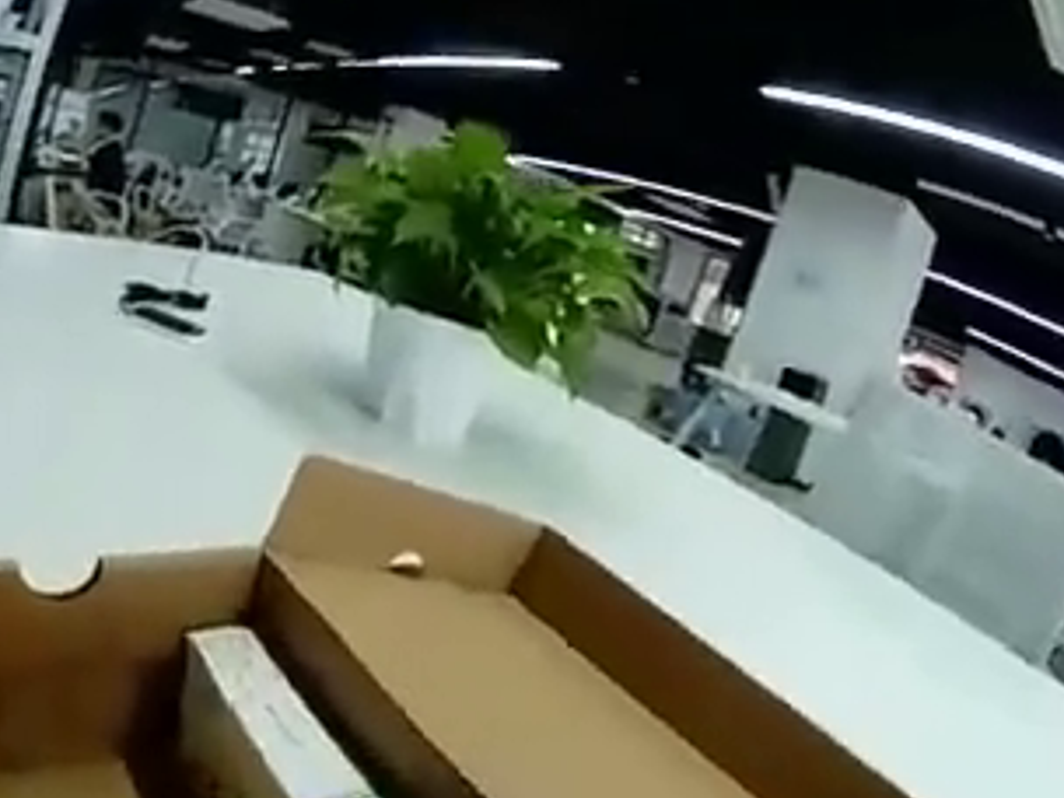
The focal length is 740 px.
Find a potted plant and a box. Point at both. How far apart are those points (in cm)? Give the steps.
Potted plant: at (488, 257), depth ≈ 68.8 cm
Box: at (677, 757), depth ≈ 27.1 cm
Difference in the image plane ≈ 33.7 cm
Depth difference = 68.8 - 27.1 = 41.7 cm
Straight-line distance = sqrt(difference in the image plane^2 + depth difference^2) = sqrt(33.7^2 + 41.7^2) = 53.6 cm
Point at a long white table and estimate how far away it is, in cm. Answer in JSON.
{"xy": [106, 432], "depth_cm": 52.7}
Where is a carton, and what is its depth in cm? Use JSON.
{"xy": [274, 729], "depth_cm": 21.0}
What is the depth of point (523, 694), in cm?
25.6
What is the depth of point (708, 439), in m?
4.096
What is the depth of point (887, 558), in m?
0.939
